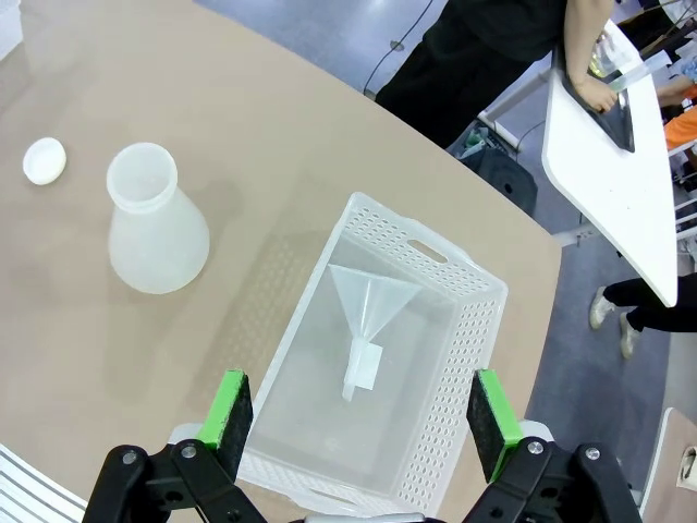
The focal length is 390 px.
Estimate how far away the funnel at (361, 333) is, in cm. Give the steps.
Actual size ≈ 14.2 cm
Edge pixels: (346, 399), (375, 275)
Size in the image = √((375 - 346)² + (399 - 275)²) = 127 px
Distance = focal length × actual size / size in the image = 390 × 14.2 / 127 = 43.6 cm
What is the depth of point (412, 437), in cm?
43.0
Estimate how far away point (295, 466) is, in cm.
37.5
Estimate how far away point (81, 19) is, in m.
0.37
